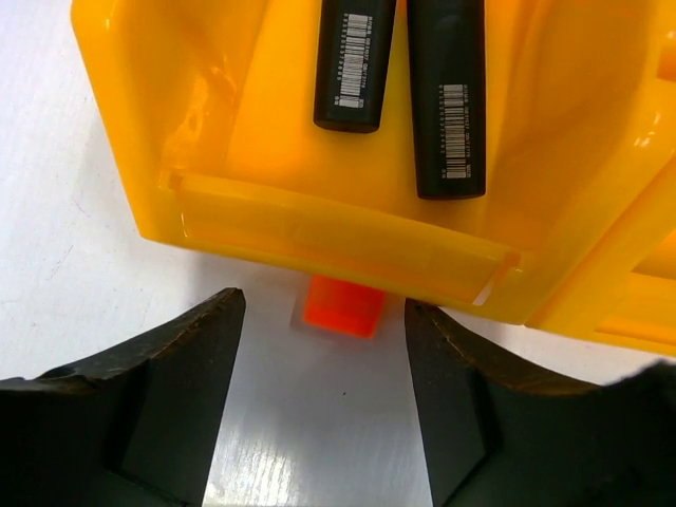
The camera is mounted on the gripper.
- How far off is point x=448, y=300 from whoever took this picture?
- Looks like 12.4 cm.
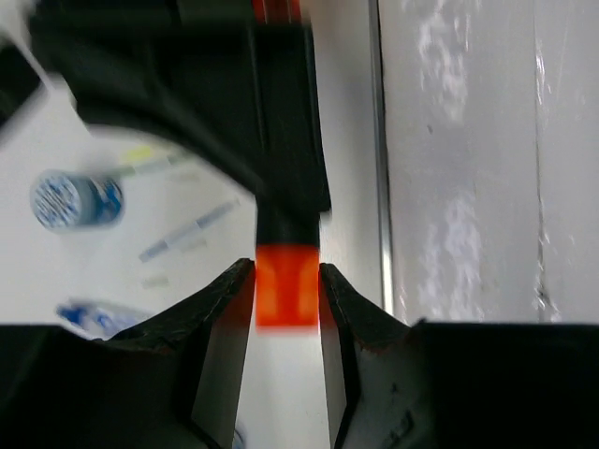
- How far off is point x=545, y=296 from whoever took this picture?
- Looks like 37.3 cm.
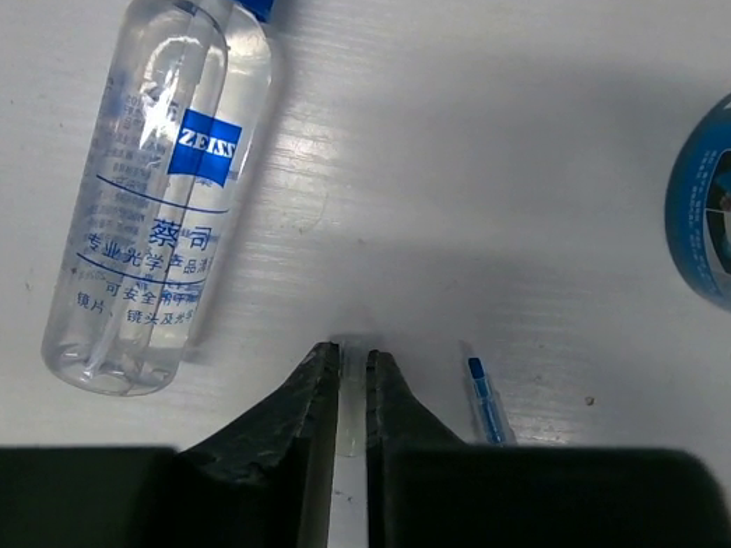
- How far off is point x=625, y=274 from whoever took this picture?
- Looks like 14.4 cm.
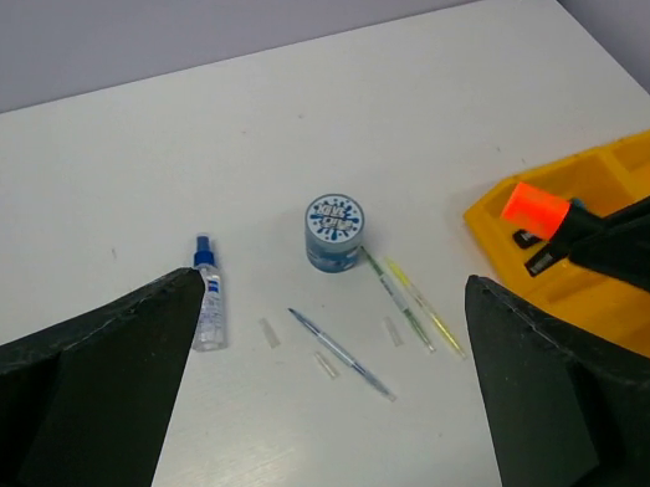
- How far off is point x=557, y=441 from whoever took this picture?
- Looks like 8.1 cm.
